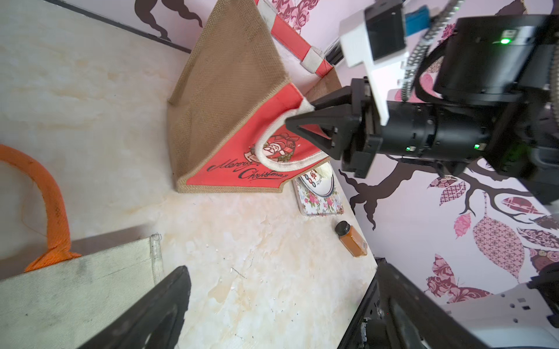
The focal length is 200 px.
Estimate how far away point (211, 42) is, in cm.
28.3
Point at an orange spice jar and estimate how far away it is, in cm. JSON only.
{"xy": [350, 238], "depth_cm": 56.4}
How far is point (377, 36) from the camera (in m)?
0.143
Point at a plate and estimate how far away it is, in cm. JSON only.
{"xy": [319, 184], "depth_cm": 62.2}
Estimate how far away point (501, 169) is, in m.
0.183
